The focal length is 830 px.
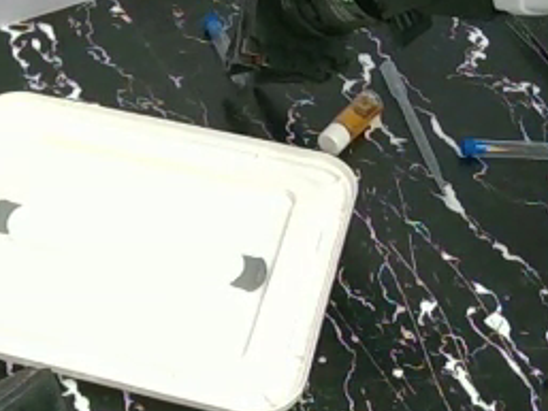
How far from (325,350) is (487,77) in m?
0.30

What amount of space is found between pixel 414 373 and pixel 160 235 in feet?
0.65

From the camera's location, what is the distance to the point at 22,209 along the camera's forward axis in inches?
23.46

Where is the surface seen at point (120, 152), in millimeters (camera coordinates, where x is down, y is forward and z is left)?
(-38, 629, 113)

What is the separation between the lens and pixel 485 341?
0.54 meters

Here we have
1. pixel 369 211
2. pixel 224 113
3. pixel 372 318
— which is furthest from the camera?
pixel 224 113

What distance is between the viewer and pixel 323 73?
0.60m

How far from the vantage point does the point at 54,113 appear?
2.116 feet

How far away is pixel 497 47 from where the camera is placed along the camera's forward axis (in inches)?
28.84

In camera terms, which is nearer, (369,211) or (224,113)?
(369,211)

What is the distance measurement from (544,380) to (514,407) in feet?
0.10

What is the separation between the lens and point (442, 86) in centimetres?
69.8

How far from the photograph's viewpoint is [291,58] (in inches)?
22.91

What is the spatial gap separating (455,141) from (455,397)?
0.740 feet

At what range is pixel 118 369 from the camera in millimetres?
505

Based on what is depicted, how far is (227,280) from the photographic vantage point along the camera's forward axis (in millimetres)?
560

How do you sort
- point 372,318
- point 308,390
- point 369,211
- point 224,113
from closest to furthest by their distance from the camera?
1. point 308,390
2. point 372,318
3. point 369,211
4. point 224,113

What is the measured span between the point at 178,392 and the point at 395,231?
20.1cm

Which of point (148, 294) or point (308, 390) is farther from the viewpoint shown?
point (148, 294)

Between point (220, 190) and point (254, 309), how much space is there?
0.11 metres

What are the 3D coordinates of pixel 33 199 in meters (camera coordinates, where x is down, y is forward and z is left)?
(-0.004, 0.602, 0.171)

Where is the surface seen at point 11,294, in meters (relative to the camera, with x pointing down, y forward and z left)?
(0.059, 0.547, 0.171)
